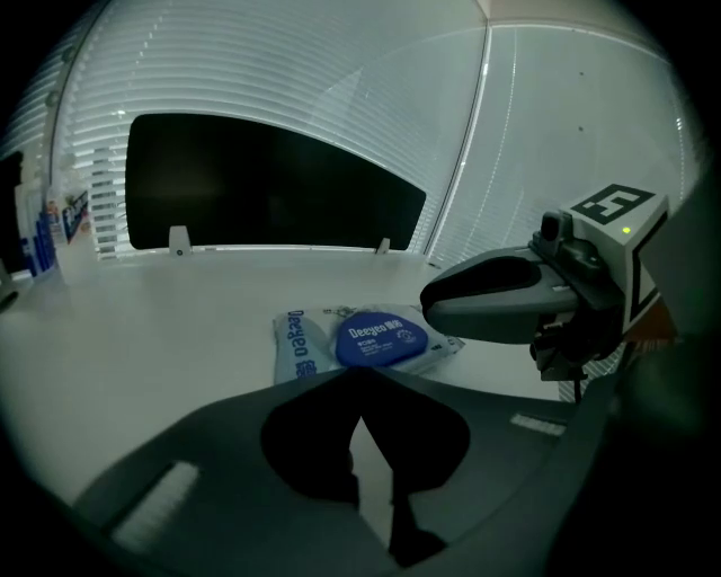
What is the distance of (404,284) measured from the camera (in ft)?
1.24

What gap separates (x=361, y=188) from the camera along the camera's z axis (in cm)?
39.3

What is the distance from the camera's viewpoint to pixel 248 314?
0.17 metres

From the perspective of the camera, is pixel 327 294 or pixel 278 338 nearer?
pixel 278 338

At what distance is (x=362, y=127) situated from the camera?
31.9 cm

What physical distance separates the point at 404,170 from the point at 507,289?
0.53 metres

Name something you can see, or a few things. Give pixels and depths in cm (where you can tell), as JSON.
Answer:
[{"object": "wet wipes pack", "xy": [311, 349], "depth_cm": 13.9}, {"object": "long black panel", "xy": [270, 186], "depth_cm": 27.2}, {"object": "round blue lid", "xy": [381, 339], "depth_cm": 16.9}, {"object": "white table", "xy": [169, 328]}]

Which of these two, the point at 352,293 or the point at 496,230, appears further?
the point at 496,230

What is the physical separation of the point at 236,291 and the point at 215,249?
161 millimetres

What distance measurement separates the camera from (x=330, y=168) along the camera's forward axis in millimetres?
322

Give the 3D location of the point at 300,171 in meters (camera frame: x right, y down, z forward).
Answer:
(-0.119, -0.228, 0.290)

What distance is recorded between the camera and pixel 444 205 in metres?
0.69

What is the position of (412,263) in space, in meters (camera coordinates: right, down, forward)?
(0.180, -0.081, 0.566)

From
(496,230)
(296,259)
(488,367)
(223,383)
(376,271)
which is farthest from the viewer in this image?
(496,230)

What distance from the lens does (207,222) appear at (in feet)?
0.76

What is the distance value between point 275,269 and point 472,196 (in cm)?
81.1

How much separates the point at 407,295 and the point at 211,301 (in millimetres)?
320

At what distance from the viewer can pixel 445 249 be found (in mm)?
757
